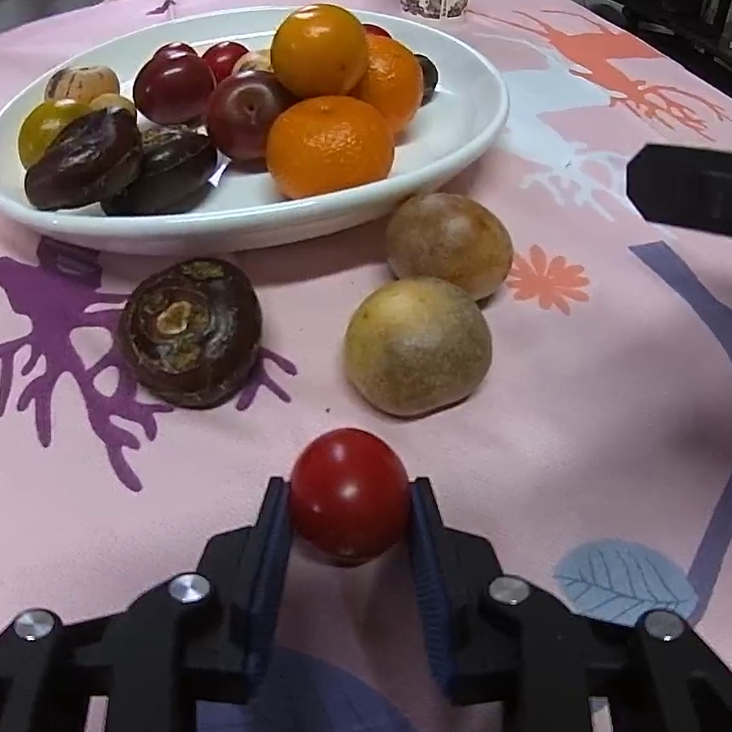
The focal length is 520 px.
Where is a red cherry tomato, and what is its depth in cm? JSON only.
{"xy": [348, 484], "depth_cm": 10.8}
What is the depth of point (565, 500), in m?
0.128
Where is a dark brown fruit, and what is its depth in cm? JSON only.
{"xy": [188, 331], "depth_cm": 13.4}
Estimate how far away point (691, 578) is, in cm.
11.2
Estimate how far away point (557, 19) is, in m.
0.375
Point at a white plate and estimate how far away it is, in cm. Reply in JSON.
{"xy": [456, 125], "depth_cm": 22.3}
